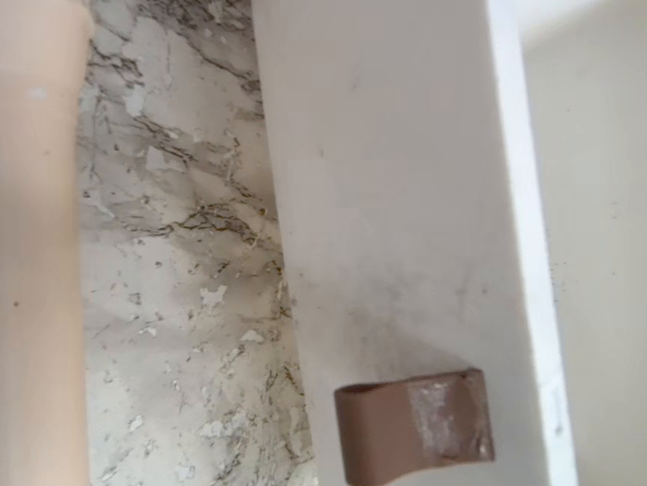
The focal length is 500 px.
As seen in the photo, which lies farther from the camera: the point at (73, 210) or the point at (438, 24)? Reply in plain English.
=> Looks like the point at (73, 210).
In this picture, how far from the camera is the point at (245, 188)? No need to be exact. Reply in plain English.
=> 10 inches from the camera.
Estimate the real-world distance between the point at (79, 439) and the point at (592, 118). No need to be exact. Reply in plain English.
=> They're about 10 inches apart.
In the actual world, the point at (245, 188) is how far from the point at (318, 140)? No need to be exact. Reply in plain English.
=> Close to 4 inches.
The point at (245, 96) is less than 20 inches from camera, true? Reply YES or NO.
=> YES
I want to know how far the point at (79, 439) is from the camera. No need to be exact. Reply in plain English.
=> The point at (79, 439) sits about 6 inches away.
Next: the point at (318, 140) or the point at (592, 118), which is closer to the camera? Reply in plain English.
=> The point at (318, 140) sits closer.
